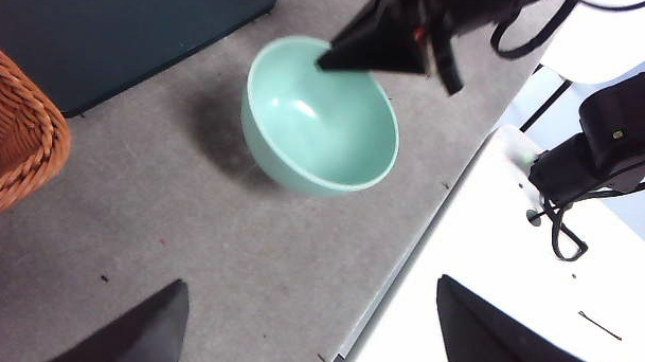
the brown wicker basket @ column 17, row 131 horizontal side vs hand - Left
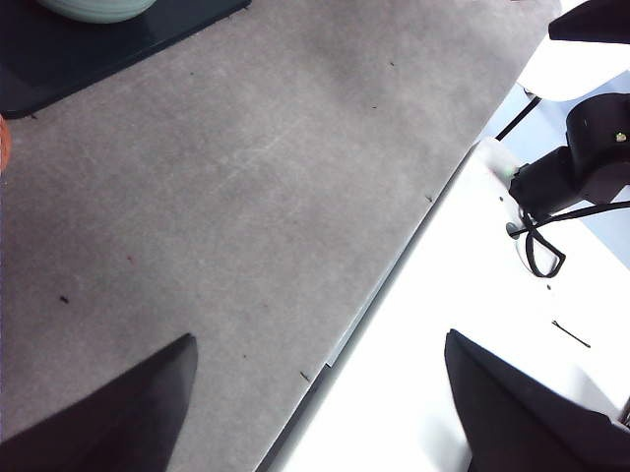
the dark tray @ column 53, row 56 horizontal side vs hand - Left
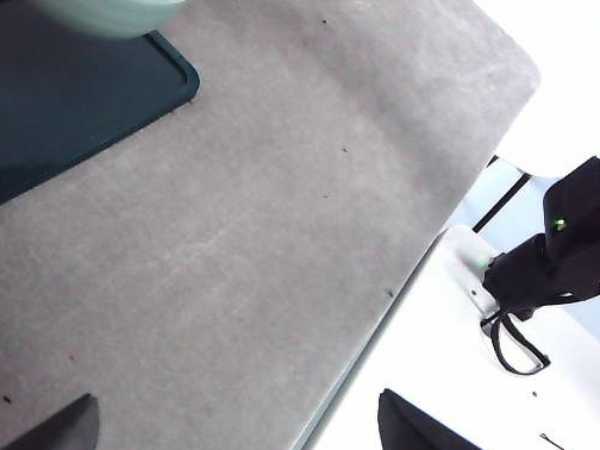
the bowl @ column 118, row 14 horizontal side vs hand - Left
